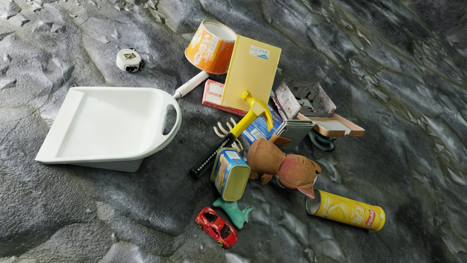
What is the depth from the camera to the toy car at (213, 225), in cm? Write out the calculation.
Edges: (199, 212), (235, 244)
Actual size across the view: about 10.7 cm
Size in the image = sqrt((235 - 199)^2 + (244 - 212)^2) = 48 px
Focal length: about 330 px
Distance from the camera = focal length * actual size / size in the image = 330 * 10.7 / 48 = 73.6 cm
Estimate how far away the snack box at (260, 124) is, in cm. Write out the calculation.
Edges: (275, 114), (249, 142)
Actual size across the view: about 11.6 cm
Size in the image = sqrt((275 - 249)^2 + (142 - 114)^2) = 38 px
Distance from the camera = focal length * actual size / size in the image = 330 * 11.6 / 38 = 100.7 cm
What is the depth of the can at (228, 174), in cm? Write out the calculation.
Edges: (237, 152), (222, 198)
Actual size across the view: about 11.5 cm
Size in the image = sqrt((237 - 222)^2 + (198 - 152)^2) = 48 px
Distance from the camera = focal length * actual size / size in the image = 330 * 11.5 / 48 = 79.1 cm
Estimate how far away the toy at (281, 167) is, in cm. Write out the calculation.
Edges: (247, 155), (313, 182)
Actual size across the view: about 18.9 cm
Size in the image = sqrt((313 - 247)^2 + (182 - 155)^2) = 71 px
Distance from the camera = focal length * actual size / size in the image = 330 * 18.9 / 71 = 87.8 cm
